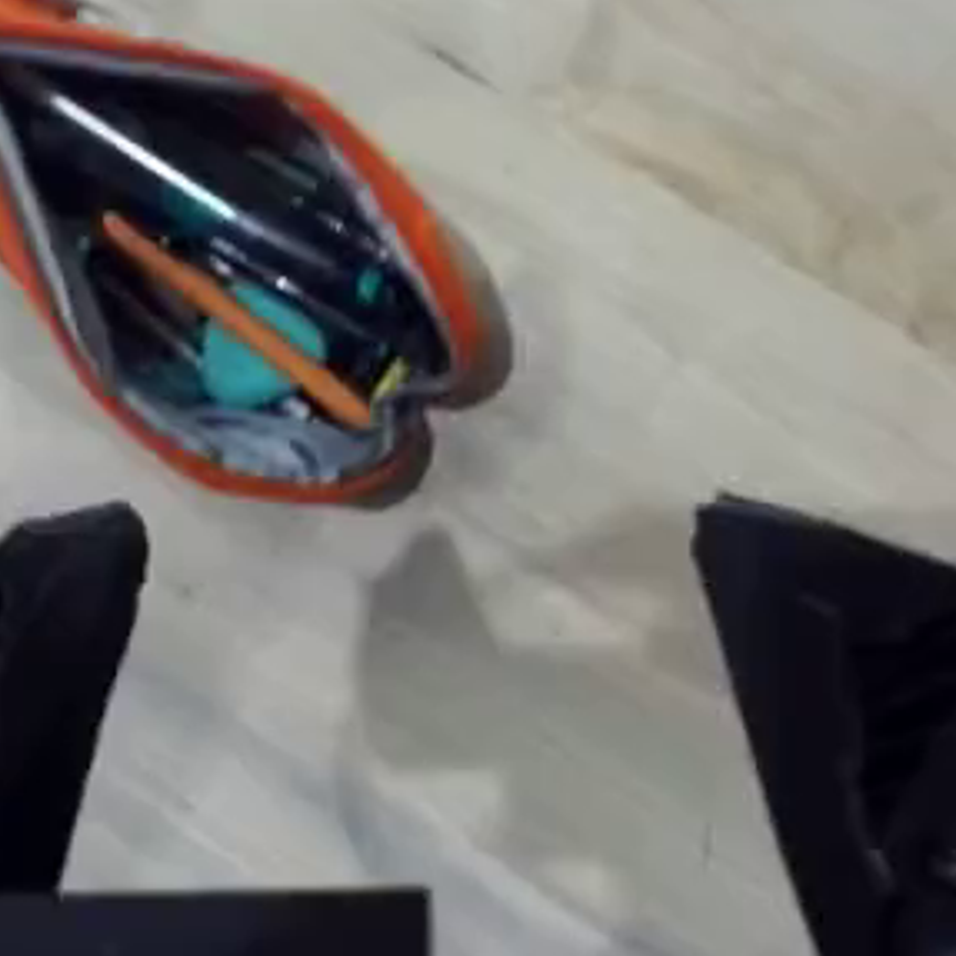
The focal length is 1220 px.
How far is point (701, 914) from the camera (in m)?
0.410
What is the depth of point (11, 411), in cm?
44.8
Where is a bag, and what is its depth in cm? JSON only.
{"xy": [268, 301], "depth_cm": 40.9}
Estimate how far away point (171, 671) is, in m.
0.436
